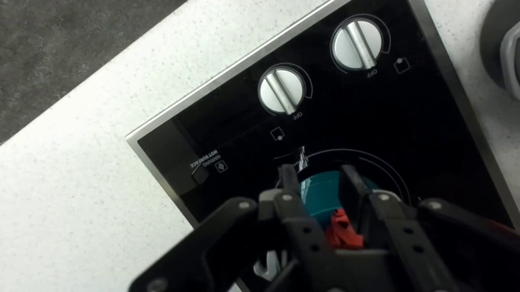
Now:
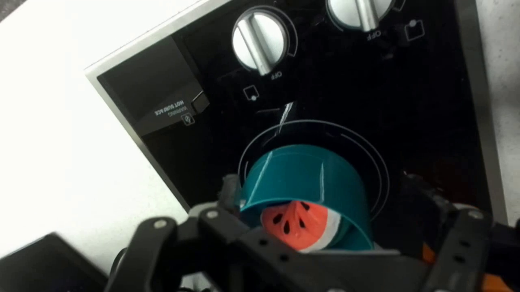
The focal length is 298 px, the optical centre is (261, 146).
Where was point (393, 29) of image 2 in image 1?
[384, 67]
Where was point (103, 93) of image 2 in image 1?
[143, 156]
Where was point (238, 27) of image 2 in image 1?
[265, 81]
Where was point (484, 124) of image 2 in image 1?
[474, 131]
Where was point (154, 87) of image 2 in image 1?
[191, 142]
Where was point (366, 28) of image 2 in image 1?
[368, 66]
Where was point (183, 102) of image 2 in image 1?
[216, 151]
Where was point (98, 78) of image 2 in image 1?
[139, 141]
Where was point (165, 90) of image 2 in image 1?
[200, 143]
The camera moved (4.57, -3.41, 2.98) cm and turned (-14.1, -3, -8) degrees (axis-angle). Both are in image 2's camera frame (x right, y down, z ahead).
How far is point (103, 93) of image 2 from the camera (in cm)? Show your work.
Match in image 1: (143, 156)
Lens distortion: small
With the camera's turn undone = (143, 156) rotated by (14.1, 3, 8) degrees = (163, 67)
Disparity in x = 163 - 103 = 60 px
Pixels from centre = 163 - 261 = -98 px
Depth = (focal length * move right - pixels from centre * move ahead) / disparity = (298 * 4.57 - (-98) * 2.98) / 60 = (1361.86 - (-292.04)) / 60 = 1653.9 / 60 = 27.6 cm
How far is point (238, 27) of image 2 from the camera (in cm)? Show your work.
Match in image 1: (265, 81)
Lens distortion: small
With the camera's turn undone = (265, 81) rotated by (14.1, 3, 8) degrees = (297, 0)
Disparity in x = 297 - 238 = 59 px
Pixels from centre = 297 - 261 = 36 px
Depth = (focal length * move right - pixels from centre * move ahead) / disparity = (298 * 4.57 - 36 * 2.98) / 59 = (1361.86 - 107.28) / 59 = 1254.58 / 59 = 21.3 cm
